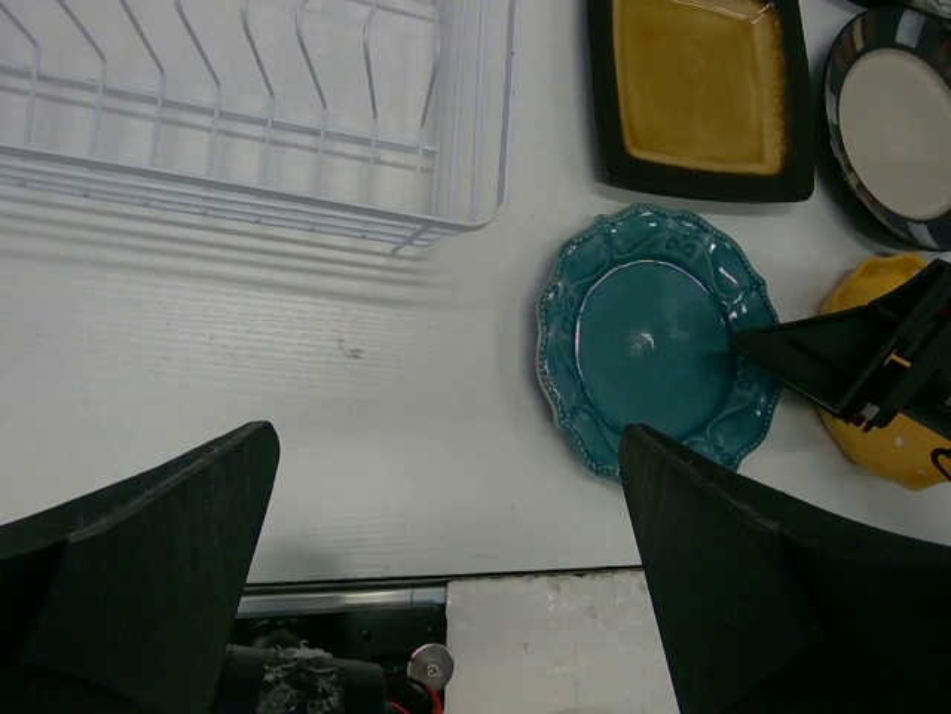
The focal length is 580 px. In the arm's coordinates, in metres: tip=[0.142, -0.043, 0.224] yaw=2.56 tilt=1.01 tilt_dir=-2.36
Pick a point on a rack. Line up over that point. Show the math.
Rack: pixel (342, 118)
Going straight down, the gripper lands at: (348, 425)
Offset right in the picture ≈ -0.010 m
Offset up in the picture ≈ 0.197 m
Picture right, in the arm's axes = (cos(yaw), sin(yaw)) = (cos(2.56), sin(2.56)) = (-0.836, 0.549)
Picture up, in the arm's axes = (-sin(yaw), cos(yaw)) = (-0.549, -0.836)
Move = offset right × picture right + offset up × picture up = -0.010 × (-0.836, 0.549) + 0.197 × (-0.549, -0.836) = (-0.100, -0.170) m
Target = tip + move = (0.142, -0.043) + (-0.100, -0.170) = (0.042, -0.213) m
Length of the move = √((-0.100)² + (-0.170)²) = 0.197 m
Already lined up (within 0.02 m)? 0.197 ≥ 0.02, so no
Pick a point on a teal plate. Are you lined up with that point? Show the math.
Teal plate: pixel (648, 293)
Going straight down, the gripper lands at: (348, 425)
Offset right in the picture ≈ 0.210 m
Offset up in the picture ≈ 0.096 m
Picture right, in the arm's axes = (cos(yaw), sin(yaw)) = (cos(2.56), sin(2.56)) = (-0.836, 0.549)
Picture up, in the arm's axes = (-sin(yaw), cos(yaw)) = (-0.549, -0.836)
Move = offset right × picture right + offset up × picture up = 0.210 × (-0.836, 0.549) + 0.096 × (-0.549, -0.836) = (-0.228, 0.035) m
Target = tip + move = (0.142, -0.043) + (-0.228, 0.035) = (-0.086, -0.008) m
Length of the move = √((-0.228)² + 0.035²) = 0.231 m
Lined up (within 0.02 m)? 0.231 ≥ 0.02, so no
